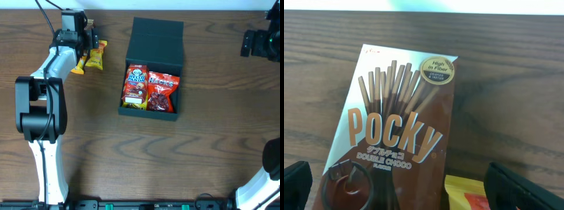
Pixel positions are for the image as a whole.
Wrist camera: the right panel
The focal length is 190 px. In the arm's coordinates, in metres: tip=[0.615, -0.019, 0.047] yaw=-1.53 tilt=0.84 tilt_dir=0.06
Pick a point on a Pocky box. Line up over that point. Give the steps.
Pocky box: pixel (395, 123)
Where the gripper would land: (395, 173)
Offset right in the picture ≈ -0.001 m
Offset up in the picture ≈ 0.031 m
Picture right, in the arm's axes = (cos(yaw), sin(yaw)) = (cos(-1.53), sin(-1.53)) = (0.041, -0.999)
Picture up, in the arm's axes = (-sin(yaw), cos(yaw)) = (0.999, 0.041)
Move = offset right × picture right + offset up × picture up = -0.001 × (0.041, -0.999) + 0.031 × (0.999, 0.041) = (0.031, 0.002) m
Target = tip + move = (0.615, -0.019) + (0.031, 0.002) = (0.646, -0.017) m
Length of the move = √(0.031² + 0.002²) = 0.031 m
Lined up already (within 0.02 m)? 0.031 ≥ 0.02, so no
